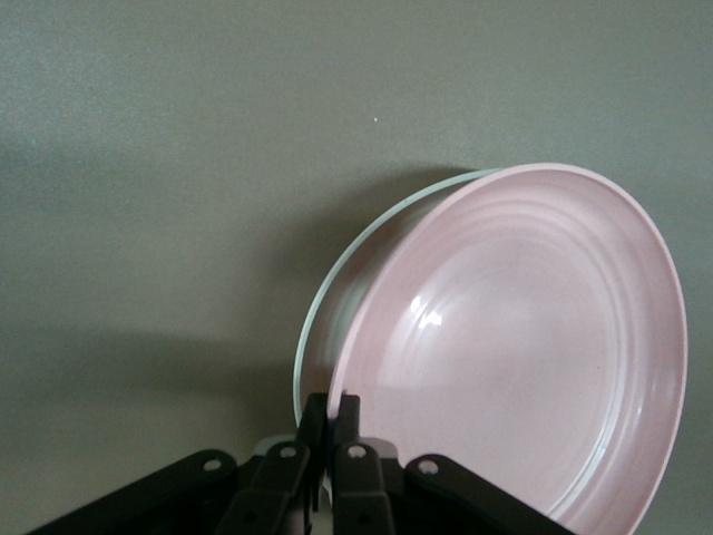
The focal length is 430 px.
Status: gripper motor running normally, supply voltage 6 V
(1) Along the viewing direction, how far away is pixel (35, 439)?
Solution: I'd say 193 mm.
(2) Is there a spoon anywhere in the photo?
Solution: No, there isn't.
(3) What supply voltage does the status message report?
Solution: The reported supply voltage is 6 V.
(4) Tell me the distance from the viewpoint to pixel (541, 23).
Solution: It's about 201 mm away.
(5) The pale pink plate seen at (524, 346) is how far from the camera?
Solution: 210 mm.
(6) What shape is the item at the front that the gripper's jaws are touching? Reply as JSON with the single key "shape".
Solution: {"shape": "round"}
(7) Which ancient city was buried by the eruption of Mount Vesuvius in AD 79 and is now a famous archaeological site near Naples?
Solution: The city was Pompeii.
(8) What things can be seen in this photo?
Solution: A pink plate, another pale-rimmed round dish behind it, a black gripper and a plain grey-green surface are in view.
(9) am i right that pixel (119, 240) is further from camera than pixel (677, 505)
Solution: no
